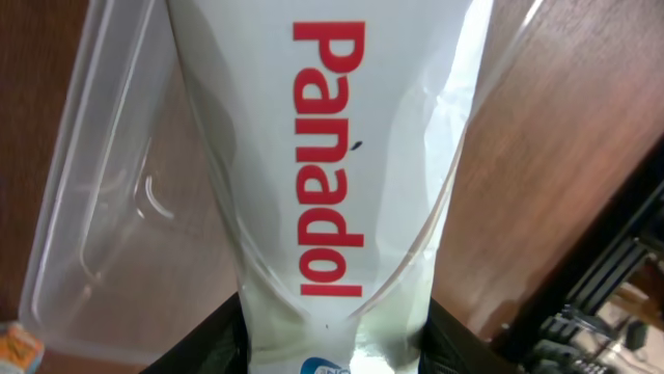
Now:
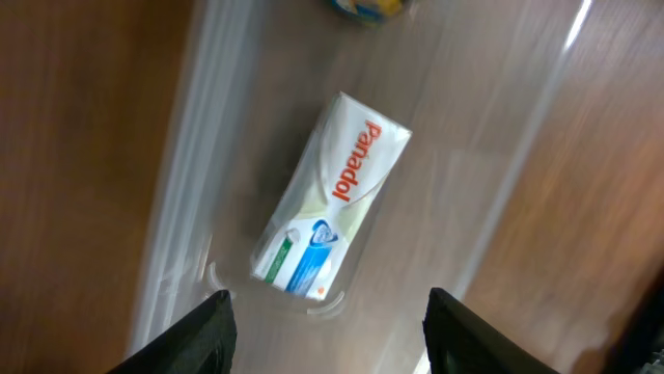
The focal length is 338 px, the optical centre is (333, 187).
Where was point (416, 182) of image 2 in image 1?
hidden
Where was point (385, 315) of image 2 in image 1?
hidden
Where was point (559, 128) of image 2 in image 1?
[522, 87]
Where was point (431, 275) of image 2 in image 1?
hidden
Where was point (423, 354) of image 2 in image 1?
hidden
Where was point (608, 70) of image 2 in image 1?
[577, 34]
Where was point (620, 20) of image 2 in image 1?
out of view
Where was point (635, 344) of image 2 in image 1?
[546, 299]
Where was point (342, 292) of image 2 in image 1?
hidden
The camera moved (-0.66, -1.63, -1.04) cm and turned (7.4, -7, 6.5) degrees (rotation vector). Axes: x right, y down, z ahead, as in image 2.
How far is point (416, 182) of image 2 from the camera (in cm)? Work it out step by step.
Same point in image 1: hidden, so can't triangulate
Estimated depth ≈ 24.6 cm
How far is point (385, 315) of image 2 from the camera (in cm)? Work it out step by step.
Same point in image 1: hidden, so can't triangulate
Estimated depth ≈ 27.1 cm
